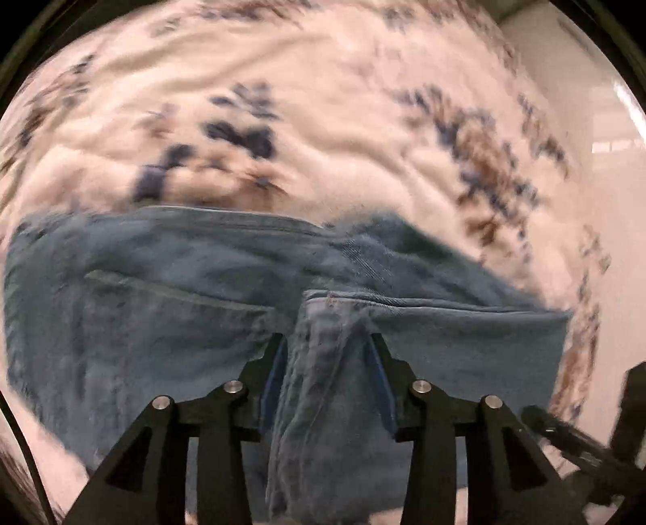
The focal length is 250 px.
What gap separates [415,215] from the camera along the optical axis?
0.572 feet

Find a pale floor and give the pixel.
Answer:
(614, 242)

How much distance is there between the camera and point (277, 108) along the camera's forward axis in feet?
0.51

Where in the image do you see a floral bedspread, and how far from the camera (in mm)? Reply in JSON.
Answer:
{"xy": [323, 121], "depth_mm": 163}

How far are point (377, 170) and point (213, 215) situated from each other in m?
0.12

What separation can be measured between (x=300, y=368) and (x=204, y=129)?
0.17 m

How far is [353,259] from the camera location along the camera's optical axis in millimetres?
152

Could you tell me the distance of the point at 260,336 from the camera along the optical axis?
0.13 meters

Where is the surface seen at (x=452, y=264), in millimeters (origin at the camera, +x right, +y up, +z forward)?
(94, 9, 171)

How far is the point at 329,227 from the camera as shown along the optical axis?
0.15m

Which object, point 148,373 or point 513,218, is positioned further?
point 513,218

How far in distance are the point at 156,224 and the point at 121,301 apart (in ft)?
0.16

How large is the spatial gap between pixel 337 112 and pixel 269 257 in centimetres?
13.1

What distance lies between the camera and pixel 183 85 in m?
0.13

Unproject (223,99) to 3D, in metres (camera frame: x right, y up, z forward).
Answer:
(-0.080, 0.134, 0.143)

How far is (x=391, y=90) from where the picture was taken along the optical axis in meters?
0.19

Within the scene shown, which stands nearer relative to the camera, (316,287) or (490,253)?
(316,287)

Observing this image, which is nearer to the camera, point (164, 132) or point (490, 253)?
point (164, 132)

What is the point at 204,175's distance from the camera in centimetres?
13.3
